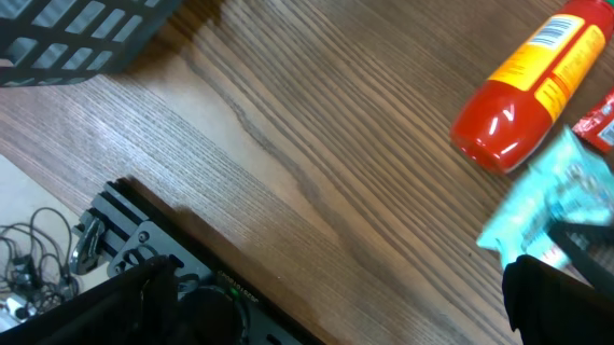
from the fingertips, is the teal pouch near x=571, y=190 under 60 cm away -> Yes.
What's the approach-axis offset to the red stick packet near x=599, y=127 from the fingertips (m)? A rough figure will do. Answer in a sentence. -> In the pointing direction, the distance still to close between the jaws and the red stick packet near x=599, y=127 is 0.20 m.
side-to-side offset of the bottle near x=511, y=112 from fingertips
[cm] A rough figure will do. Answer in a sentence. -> The off-center distance of the bottle near x=511, y=112 from the gripper centerline is 12 cm right.
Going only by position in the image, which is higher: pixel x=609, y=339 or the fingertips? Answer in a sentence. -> In the image, the fingertips appear higher than pixel x=609, y=339.
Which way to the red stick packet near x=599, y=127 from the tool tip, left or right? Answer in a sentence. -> Relative to the gripper, the red stick packet near x=599, y=127 is on the right.
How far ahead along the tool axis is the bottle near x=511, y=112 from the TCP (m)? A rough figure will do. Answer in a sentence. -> The forward distance from the fingertips along the gripper's pointing direction to the bottle near x=511, y=112 is 0.17 m.
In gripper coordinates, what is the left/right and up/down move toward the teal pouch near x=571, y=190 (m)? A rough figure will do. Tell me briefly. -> Shift 0.18 m right and 0.08 m down.
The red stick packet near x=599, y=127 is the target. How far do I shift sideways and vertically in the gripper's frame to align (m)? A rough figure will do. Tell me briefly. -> It's 0.21 m right and 0.04 m down.
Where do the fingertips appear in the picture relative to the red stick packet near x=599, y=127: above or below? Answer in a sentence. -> The fingertips appear below the red stick packet near x=599, y=127 in the picture.
